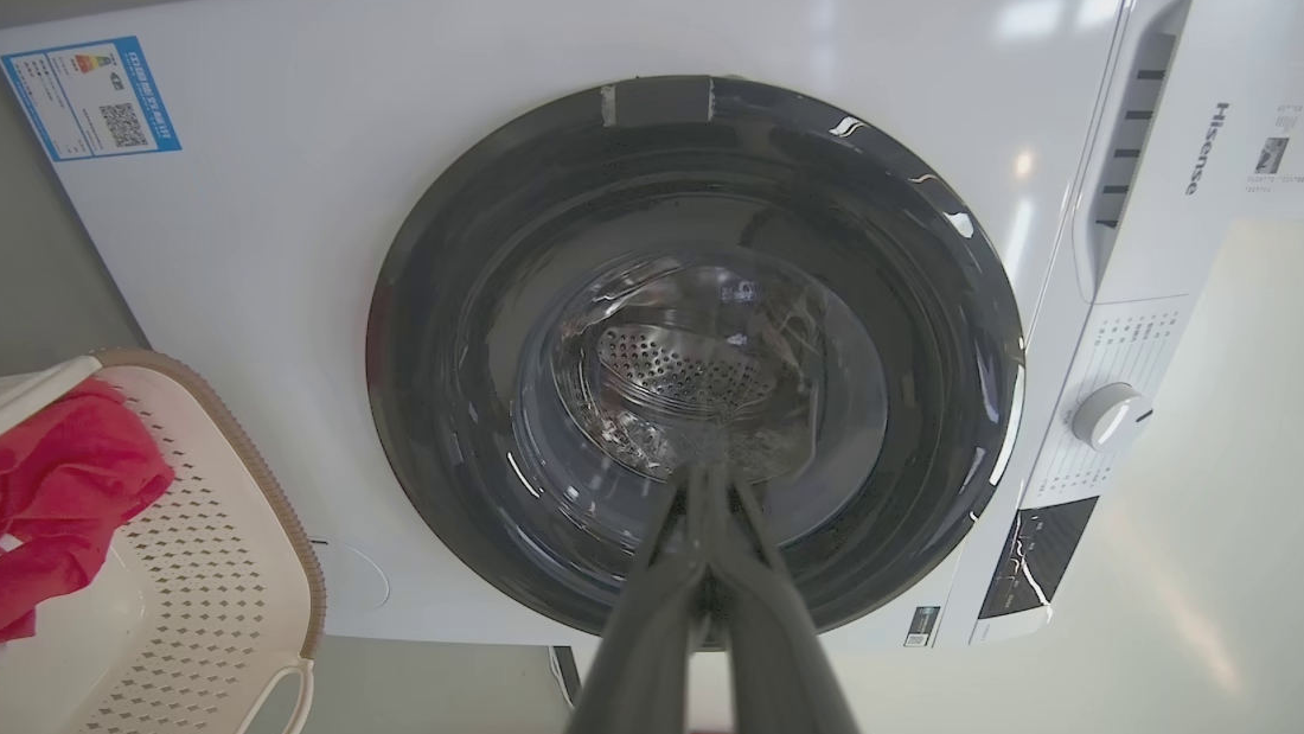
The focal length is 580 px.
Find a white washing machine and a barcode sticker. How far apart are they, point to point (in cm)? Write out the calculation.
White washing machine: at (506, 222), depth ≈ 37.1 cm
Barcode sticker: at (84, 85), depth ≈ 35.5 cm
Gap across the image ≈ 29.5 cm
Depth gap = 37.1 − 35.5 = 1.6 cm
Distance = √(gap across the image² + depth gap²) = √(29.5² + 1.6²) = 29.5 cm
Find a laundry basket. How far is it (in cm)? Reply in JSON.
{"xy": [116, 702], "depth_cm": 42.6}
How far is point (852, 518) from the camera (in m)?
0.507
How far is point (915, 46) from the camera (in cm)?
32.4
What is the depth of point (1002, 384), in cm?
41.1
